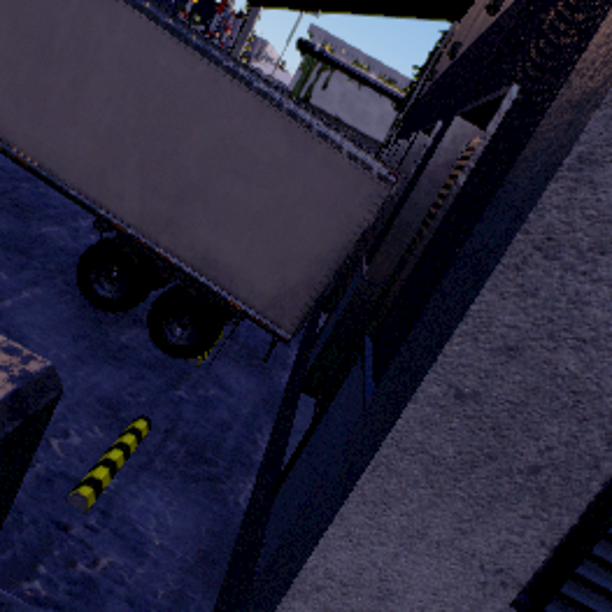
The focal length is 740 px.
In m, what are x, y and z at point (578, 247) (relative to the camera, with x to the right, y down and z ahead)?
(0.81, -0.15, 2.34)

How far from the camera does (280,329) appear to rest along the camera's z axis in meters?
11.0

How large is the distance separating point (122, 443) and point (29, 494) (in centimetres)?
153

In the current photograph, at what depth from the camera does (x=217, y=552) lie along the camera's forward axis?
23.6 feet

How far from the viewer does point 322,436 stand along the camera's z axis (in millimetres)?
5312

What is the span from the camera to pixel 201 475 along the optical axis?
27.7 ft

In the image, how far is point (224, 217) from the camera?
425 inches

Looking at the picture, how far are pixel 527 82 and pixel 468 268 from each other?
2.91m

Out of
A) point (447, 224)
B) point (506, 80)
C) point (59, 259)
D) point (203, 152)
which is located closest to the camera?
point (447, 224)

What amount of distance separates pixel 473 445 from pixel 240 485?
6719 mm

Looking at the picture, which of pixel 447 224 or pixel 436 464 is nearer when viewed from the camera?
pixel 436 464

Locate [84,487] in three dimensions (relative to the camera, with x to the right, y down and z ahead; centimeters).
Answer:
(-206, 170, 662)

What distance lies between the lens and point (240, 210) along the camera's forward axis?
10.8m

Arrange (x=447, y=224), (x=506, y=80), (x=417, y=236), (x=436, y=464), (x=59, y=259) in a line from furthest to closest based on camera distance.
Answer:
(x=59, y=259)
(x=417, y=236)
(x=506, y=80)
(x=447, y=224)
(x=436, y=464)

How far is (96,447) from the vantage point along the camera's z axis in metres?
7.67

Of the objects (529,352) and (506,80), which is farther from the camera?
(506,80)

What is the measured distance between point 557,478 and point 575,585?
2.50 feet

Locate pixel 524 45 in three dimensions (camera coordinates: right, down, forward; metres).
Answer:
(1.69, -1.99, 6.36)

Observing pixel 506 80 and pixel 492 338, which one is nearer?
pixel 492 338

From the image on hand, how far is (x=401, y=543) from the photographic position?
2549mm

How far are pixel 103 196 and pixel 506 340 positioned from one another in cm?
930

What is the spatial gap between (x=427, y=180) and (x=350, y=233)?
2473 millimetres

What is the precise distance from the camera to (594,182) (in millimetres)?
2303
